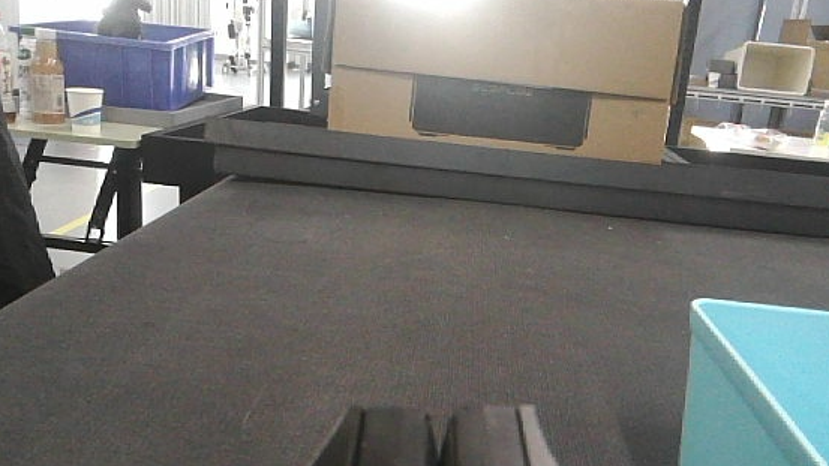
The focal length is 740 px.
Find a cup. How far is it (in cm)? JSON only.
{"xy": [84, 101], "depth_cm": 168.7}
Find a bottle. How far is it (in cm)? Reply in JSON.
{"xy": [47, 74], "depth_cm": 165.7}
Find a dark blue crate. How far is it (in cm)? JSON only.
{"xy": [117, 63], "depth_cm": 174.9}
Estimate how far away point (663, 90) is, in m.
1.077
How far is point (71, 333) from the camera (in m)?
0.531
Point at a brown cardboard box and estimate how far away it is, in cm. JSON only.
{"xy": [559, 45], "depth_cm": 107.6}
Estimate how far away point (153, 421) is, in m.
0.428
